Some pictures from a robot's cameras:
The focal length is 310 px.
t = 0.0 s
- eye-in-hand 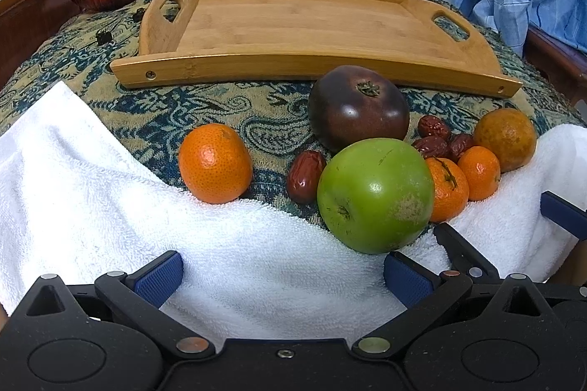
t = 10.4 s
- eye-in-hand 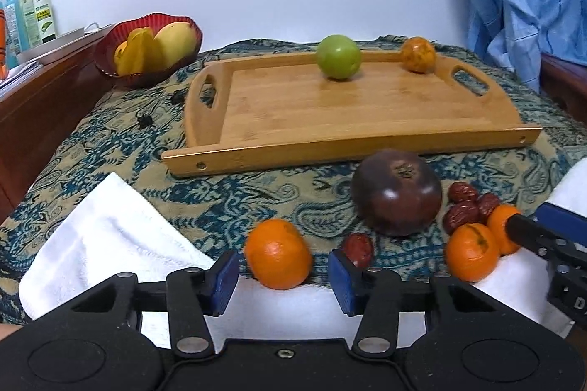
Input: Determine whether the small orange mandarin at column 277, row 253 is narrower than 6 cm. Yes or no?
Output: Yes.
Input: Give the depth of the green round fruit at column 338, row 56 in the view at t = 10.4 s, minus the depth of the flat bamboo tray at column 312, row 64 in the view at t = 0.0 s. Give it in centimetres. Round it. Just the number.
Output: 14
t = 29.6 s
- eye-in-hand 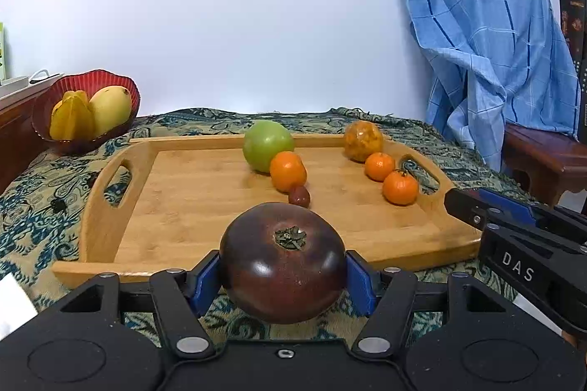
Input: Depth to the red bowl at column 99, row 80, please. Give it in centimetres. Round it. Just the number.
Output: 55
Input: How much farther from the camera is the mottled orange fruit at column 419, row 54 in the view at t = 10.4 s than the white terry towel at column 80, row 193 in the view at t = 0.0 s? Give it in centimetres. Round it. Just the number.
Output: 24
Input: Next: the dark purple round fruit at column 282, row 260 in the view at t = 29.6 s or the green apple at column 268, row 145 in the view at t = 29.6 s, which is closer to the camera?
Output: dark purple round fruit
